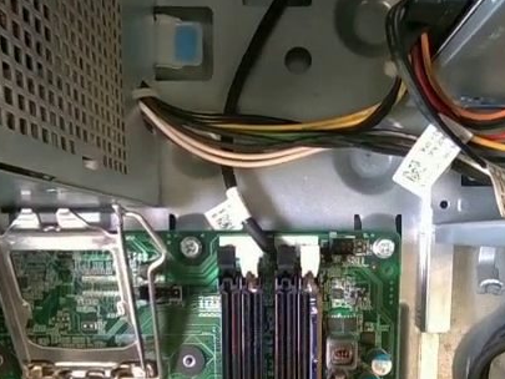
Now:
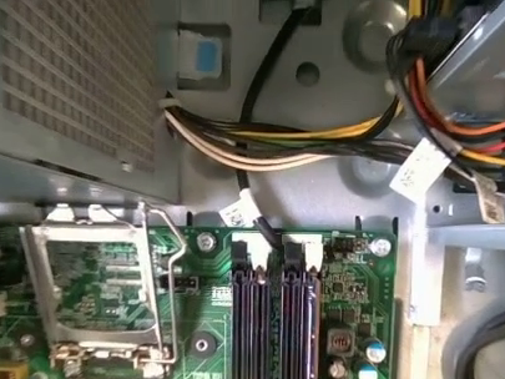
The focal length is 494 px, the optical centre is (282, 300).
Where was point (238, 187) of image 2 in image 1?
[225, 186]
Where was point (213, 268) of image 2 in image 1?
[200, 276]
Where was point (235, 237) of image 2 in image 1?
[222, 241]
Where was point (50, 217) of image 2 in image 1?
[14, 224]
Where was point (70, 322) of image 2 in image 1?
[43, 339]
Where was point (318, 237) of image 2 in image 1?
[314, 239]
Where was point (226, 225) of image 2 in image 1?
[212, 228]
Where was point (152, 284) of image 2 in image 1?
[131, 295]
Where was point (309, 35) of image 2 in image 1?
[299, 17]
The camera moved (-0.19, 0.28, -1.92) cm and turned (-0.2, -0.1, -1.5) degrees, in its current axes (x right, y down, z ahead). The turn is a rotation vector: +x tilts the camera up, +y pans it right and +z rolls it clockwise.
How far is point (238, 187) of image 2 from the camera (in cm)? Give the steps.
Same point in image 1: (225, 186)
Lens distortion: small
With the camera's turn undone = (225, 186) rotated by (0.2, 0.1, 1.5) degrees = (229, 183)
Disparity in x = 229 − 238 = -9 px, too small to triangulate
Estimated depth ≈ 20.9 cm
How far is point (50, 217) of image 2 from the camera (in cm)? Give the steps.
Same point in image 1: (14, 224)
Lens distortion: small
With the camera's turn undone = (14, 224) rotated by (0.2, 0.1, 1.5) degrees = (17, 215)
Disparity in x = 17 − 50 = -33 px
Pixels from centre = 17 − 282 = -265 px
Depth = (focal length × move right − pixels from centre × move ahead) ÷ disparity = (494 × (-0.19) − (-265) × (-1.92)) ÷ (-33) = (-93.86 − 508.8) ÷ (-33) = -602.66 ÷ (-33) = 18.3 cm
